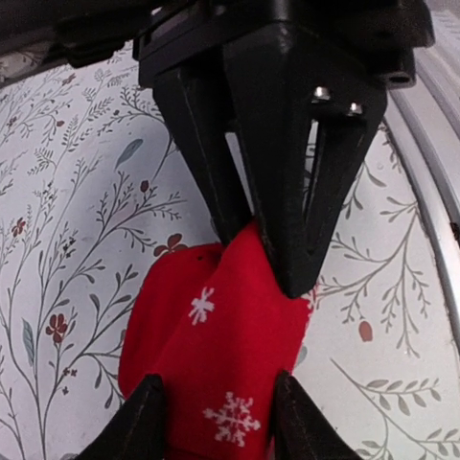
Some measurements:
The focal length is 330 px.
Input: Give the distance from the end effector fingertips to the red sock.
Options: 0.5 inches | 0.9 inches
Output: 0.9 inches
